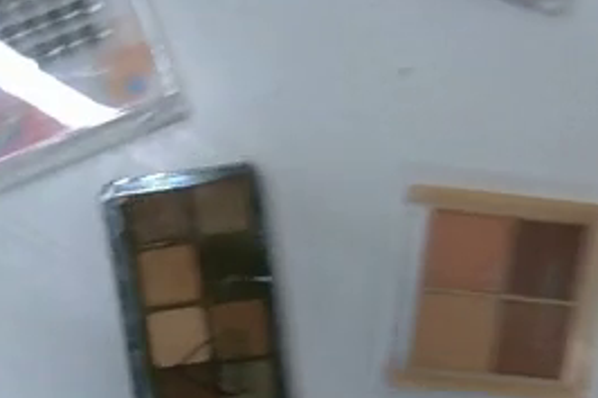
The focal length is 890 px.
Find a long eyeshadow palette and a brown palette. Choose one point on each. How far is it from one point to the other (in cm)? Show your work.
Long eyeshadow palette: at (187, 230), depth ≈ 29.2 cm
Brown palette: at (502, 313), depth ≈ 29.9 cm
Difference in the image plane ≈ 11.0 cm
Depth difference = 29.9 − 29.2 = 0.7 cm
Straight-line distance = √(difference in the image plane² + depth difference²) = √(11.0² + 0.7²) = 11.0 cm
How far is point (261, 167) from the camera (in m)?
0.29
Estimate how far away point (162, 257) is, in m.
0.29
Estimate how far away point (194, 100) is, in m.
0.29
